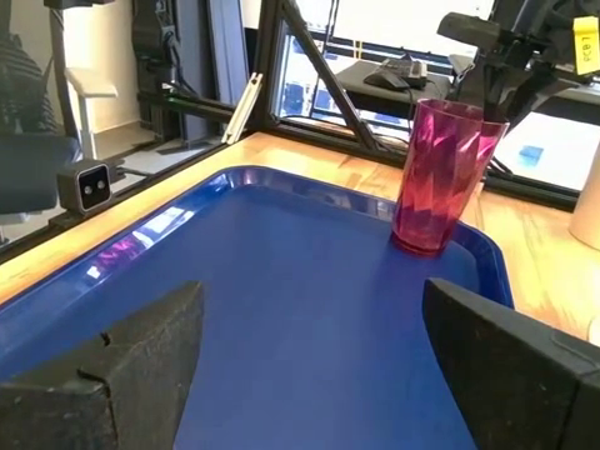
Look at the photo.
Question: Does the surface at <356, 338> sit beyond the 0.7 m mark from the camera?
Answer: No.

